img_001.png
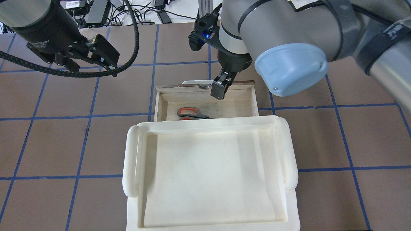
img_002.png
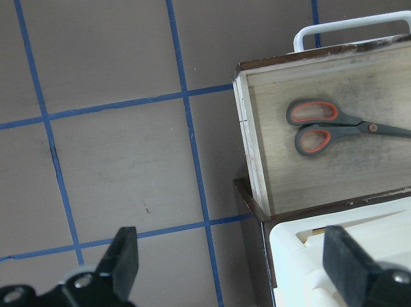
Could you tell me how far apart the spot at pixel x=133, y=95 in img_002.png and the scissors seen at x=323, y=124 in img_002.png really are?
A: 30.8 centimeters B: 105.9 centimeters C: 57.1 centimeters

A: 30.8 centimeters

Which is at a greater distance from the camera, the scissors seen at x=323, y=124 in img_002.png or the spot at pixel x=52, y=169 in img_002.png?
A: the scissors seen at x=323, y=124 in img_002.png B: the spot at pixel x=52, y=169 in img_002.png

B: the spot at pixel x=52, y=169 in img_002.png

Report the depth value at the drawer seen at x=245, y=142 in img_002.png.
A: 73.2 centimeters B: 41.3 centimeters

B: 41.3 centimeters

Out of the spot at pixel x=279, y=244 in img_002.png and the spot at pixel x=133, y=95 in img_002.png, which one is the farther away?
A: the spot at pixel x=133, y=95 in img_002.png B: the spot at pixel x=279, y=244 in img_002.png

A: the spot at pixel x=133, y=95 in img_002.png

